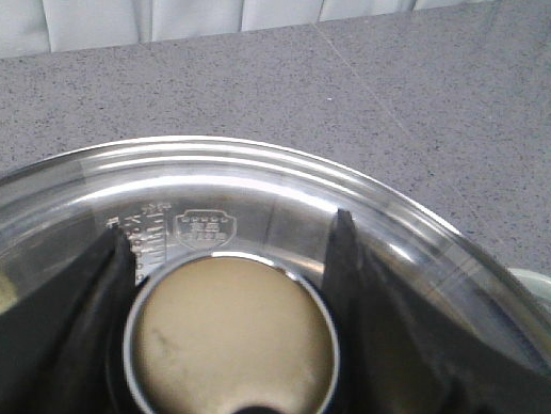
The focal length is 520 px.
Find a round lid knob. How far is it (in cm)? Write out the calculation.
Position in the image: (235, 339)
Endpoints: (124, 343), (340, 343)
Size in the image = 340 - 124 = 216 px
Physical size: about 3.9 cm
Distance = focal length * physical size / size in the image = 520 * 3.9 / 216 = 9.4 cm
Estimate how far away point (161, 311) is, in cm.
9.8
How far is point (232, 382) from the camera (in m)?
0.09
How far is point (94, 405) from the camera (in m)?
0.09
